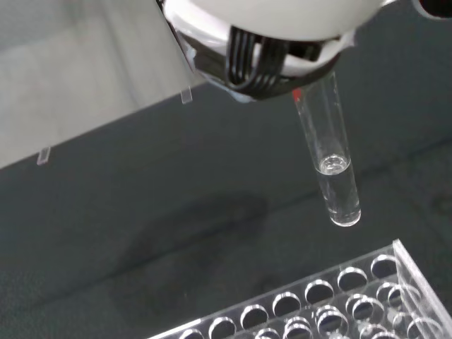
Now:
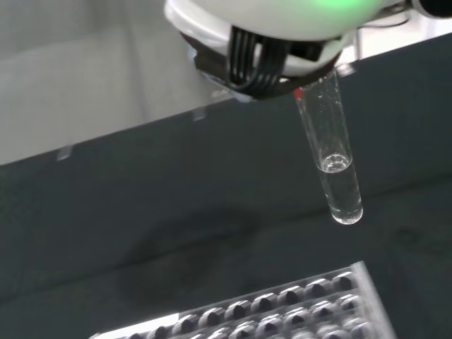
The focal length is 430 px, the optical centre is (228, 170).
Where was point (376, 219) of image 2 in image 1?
[405, 189]
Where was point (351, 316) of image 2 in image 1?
[398, 307]
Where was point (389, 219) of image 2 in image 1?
[420, 186]
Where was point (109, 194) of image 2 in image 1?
[95, 195]
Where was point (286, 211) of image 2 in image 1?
[297, 191]
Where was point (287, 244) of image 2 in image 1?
[303, 229]
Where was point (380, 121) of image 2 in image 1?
[392, 78]
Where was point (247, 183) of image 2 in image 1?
[249, 165]
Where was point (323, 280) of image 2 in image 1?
[356, 266]
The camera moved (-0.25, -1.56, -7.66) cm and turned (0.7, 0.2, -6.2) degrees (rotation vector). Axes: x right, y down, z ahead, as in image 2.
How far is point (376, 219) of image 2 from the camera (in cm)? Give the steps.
Same point in image 1: (405, 189)
Lens distortion: small
With the camera's turn undone = (405, 189) rotated by (-0.7, -0.2, 6.2) degrees = (400, 213)
Parallax in x = 400 - 376 = 24 px
Pixels from centre = 400 - 228 = 172 px
Depth = (focal length · move right - pixels from centre · move ahead) / parallax = (430 · (-0.25) - 172 · (-7.66)) / 24 = (-107.5 - (-1317.52)) / 24 = 1210.02 / 24 = 50.4 cm
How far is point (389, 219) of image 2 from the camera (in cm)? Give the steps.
Same point in image 1: (420, 186)
Lens distortion: small
With the camera's turn undone = (420, 186) rotated by (-0.7, -0.2, 6.2) degrees = (415, 212)
Parallax in x = 415 - 389 = 26 px
Pixels from centre = 415 - 228 = 187 px
Depth = (focal length · move right - pixels from centre · move ahead) / parallax = (430 · (-0.25) - 187 · (-7.66)) / 26 = (-107.5 - (-1432.42)) / 26 = 1324.92 / 26 = 51.0 cm
